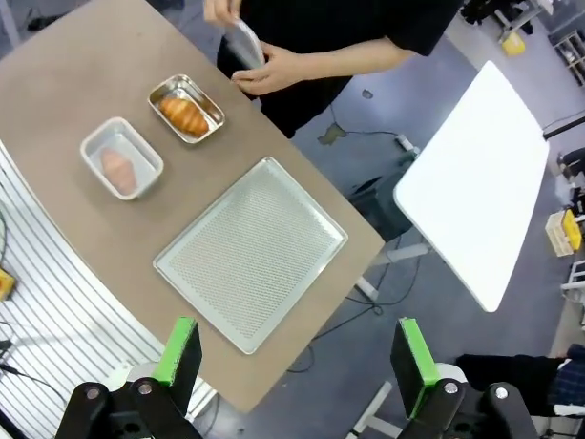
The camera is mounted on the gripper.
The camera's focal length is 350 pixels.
What distance is the surface at (x=511, y=76) from the camera at?

127.9 inches.

How do the surface at (x=302, y=415) and the surface at (x=29, y=98) compare, which is closer to the camera?

The surface at (x=29, y=98).

Can you tell me which is farther away, the surface at (x=274, y=420) or the surface at (x=132, y=77)?

The surface at (x=274, y=420).

what's the real distance the surface at (x=219, y=171) to the surface at (x=29, y=98)

23.2 inches.

Estimate the distance from the camera to the surface at (x=16, y=71).

27.4 inches.

I'm wondering how far the surface at (x=132, y=77) is from the surface at (x=274, y=420).

63.3 inches.

Estimate the camera's range to the surface at (x=219, y=171).

33.2 inches.

